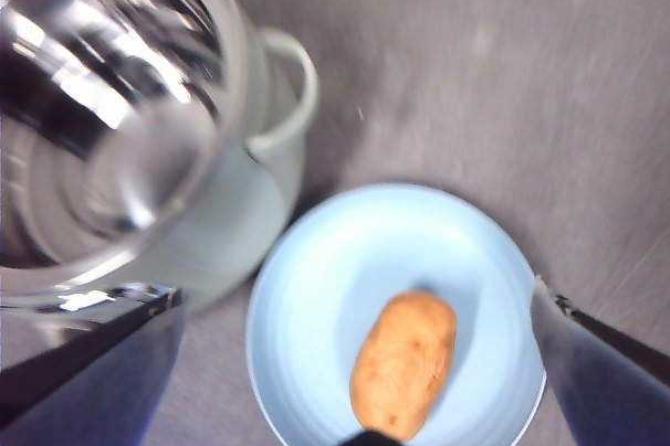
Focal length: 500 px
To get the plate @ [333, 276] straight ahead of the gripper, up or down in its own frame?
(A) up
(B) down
(B) down

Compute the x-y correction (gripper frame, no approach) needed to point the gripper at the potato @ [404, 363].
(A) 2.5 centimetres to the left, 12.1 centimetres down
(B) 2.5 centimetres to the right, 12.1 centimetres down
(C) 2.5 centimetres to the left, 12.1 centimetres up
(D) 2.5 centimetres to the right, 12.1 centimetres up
(B) 2.5 centimetres to the right, 12.1 centimetres down

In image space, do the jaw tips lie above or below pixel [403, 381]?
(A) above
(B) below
(A) above

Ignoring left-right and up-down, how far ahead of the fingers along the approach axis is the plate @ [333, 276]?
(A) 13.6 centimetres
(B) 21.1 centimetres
(B) 21.1 centimetres

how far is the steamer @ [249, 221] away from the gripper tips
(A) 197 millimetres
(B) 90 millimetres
(A) 197 millimetres

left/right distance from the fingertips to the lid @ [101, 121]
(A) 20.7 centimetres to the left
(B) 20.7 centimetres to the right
(A) 20.7 centimetres to the left

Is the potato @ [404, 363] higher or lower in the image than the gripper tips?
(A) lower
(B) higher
(A) lower

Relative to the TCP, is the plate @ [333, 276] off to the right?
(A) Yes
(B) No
(B) No

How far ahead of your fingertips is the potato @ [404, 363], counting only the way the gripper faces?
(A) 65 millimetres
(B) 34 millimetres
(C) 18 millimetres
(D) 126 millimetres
(D) 126 millimetres

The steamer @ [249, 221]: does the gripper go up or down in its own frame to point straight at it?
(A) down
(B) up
(A) down

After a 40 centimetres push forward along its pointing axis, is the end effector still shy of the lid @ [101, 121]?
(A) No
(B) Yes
(A) No

